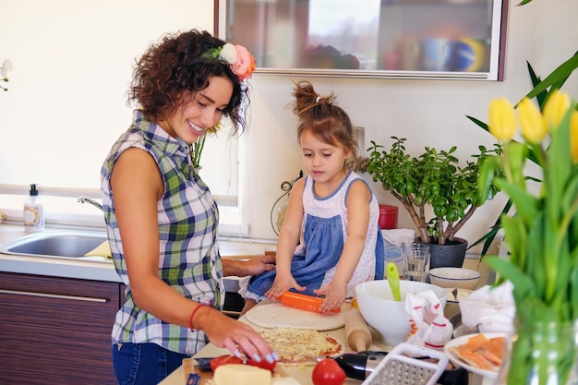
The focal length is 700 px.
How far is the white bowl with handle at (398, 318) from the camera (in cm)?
146.4
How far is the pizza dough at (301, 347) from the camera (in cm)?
146.5
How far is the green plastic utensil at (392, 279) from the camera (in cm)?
146.5
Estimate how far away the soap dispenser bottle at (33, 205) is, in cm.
283.6
